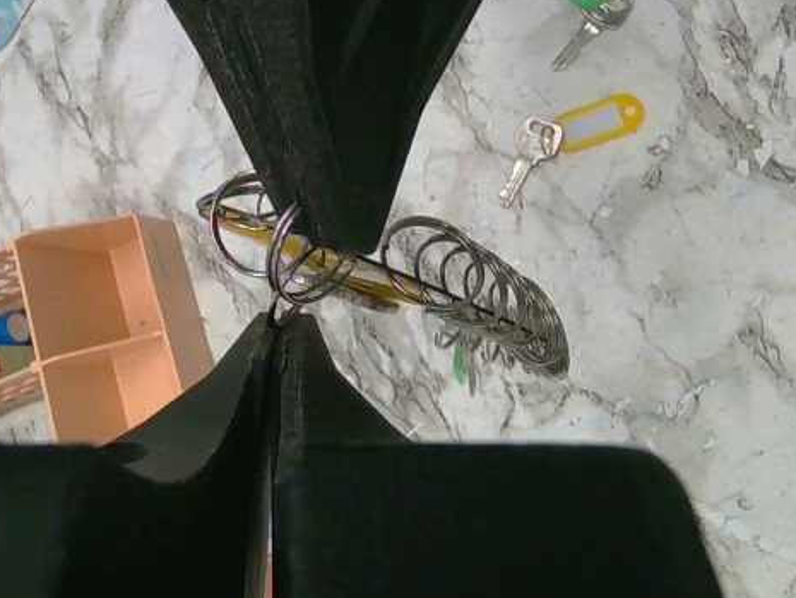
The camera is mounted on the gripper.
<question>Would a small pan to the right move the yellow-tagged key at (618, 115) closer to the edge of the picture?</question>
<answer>no</answer>
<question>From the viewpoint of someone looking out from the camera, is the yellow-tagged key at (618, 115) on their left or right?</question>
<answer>right</answer>
